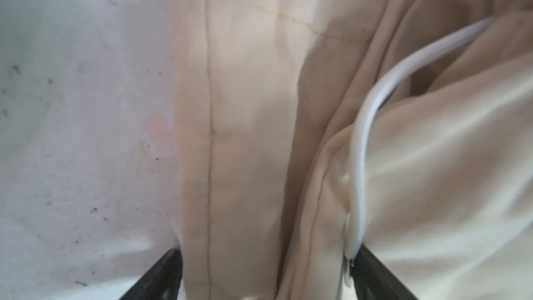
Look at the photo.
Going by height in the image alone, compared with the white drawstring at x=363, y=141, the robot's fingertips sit lower.
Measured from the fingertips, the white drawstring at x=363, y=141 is 0.064 m away.
